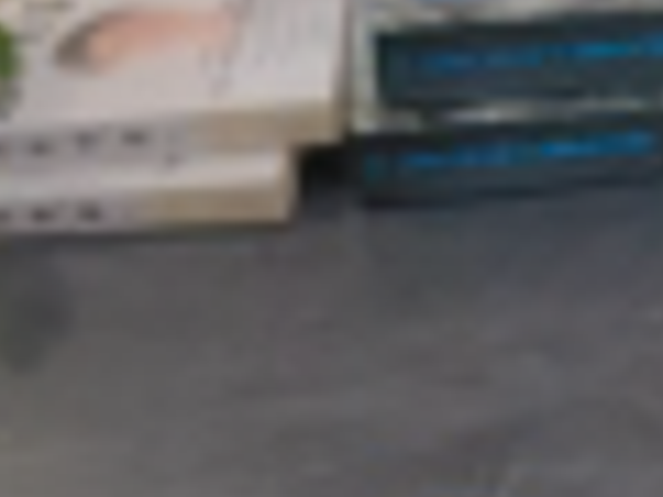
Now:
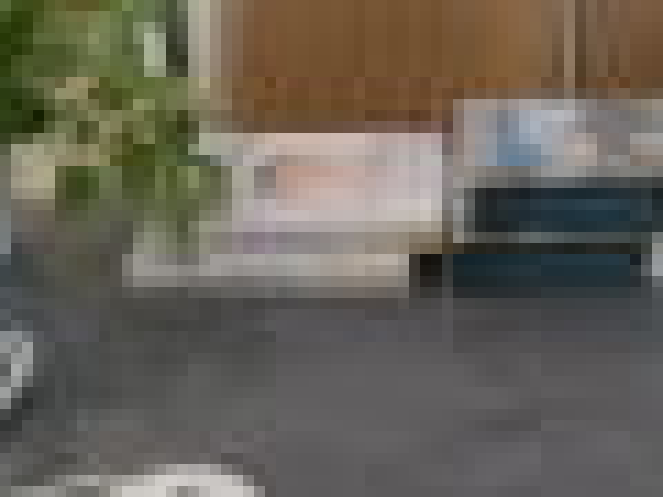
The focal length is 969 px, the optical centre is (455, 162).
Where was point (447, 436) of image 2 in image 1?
[344, 490]
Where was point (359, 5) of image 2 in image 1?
out of view
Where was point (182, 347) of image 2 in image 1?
out of view
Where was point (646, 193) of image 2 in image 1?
out of view
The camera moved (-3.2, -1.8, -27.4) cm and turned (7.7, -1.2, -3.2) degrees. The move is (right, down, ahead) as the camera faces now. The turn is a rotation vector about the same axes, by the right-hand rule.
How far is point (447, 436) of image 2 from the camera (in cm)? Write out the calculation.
Match in image 1: (344, 490)
Lens distortion: too large to triangulate
Estimated depth: about 55.9 cm
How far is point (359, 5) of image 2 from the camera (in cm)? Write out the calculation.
Match in image 1: out of view, so can't triangulate
Estimated depth: about 114.7 cm
